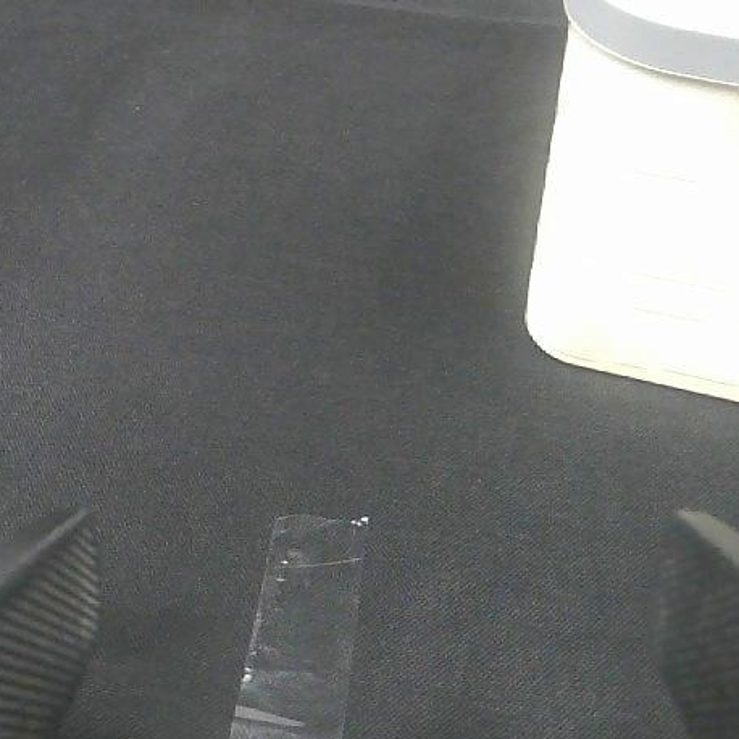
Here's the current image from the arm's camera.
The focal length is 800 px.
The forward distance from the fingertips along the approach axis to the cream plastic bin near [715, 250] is 20.5 centimeters.
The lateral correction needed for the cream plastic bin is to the right.
